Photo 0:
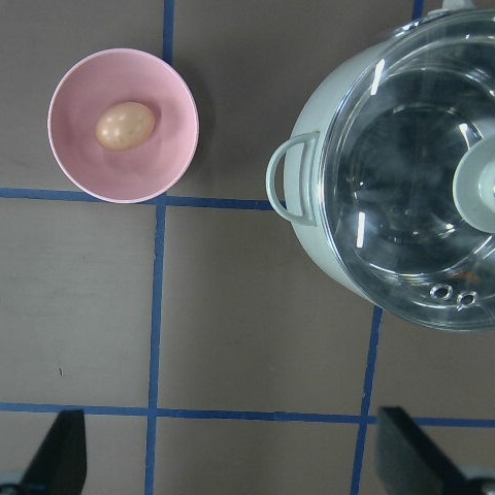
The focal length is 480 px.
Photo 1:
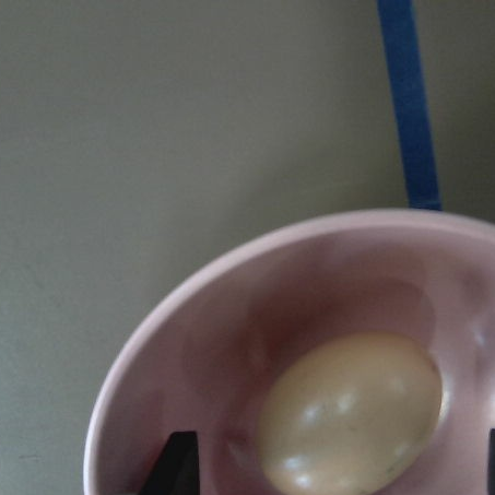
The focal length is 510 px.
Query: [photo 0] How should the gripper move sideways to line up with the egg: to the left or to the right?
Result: left
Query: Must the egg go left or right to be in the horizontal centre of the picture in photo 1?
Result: left
